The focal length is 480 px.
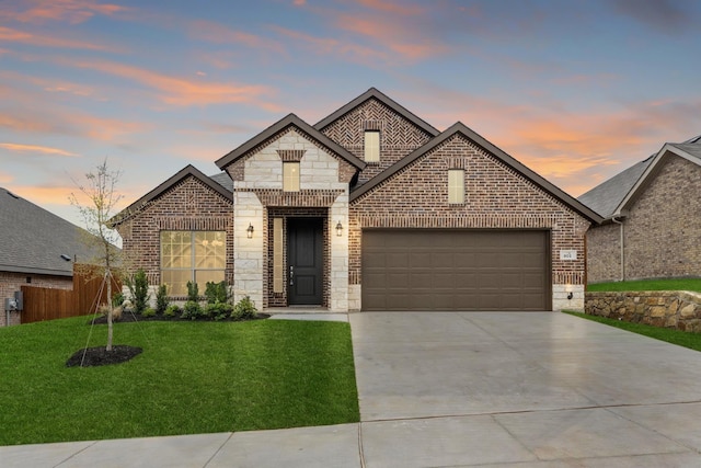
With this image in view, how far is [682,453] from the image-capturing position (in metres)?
4.63

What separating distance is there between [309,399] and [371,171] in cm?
1293

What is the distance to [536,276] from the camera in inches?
601

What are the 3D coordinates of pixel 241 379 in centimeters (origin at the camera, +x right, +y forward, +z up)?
(-177, 776, -237)

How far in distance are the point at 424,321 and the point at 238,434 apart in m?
8.26

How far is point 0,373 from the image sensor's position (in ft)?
27.7

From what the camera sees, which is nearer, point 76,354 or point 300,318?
point 76,354

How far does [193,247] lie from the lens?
1548 centimetres

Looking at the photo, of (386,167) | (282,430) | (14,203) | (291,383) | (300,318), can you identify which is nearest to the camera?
(282,430)

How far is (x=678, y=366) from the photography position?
8.20m

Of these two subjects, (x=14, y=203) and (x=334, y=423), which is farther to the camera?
(x=14, y=203)

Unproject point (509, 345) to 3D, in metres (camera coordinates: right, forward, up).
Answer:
(3.34, 10.02, -2.34)

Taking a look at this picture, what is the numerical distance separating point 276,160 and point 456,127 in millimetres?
5671

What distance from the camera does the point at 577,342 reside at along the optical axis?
10336 mm

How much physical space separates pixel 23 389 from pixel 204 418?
3561mm

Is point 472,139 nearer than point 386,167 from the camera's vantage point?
Yes

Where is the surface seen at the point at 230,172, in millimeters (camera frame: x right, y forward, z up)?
(-3678, 14656, 1881)

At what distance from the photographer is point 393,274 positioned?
15.2 meters

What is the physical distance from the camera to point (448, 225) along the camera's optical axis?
15031 mm

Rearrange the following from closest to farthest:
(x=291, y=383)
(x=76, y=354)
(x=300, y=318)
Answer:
(x=291, y=383) < (x=76, y=354) < (x=300, y=318)

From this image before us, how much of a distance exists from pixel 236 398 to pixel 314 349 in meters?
2.89

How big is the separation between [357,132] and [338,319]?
8.76 meters

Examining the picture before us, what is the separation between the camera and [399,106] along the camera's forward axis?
19.1m
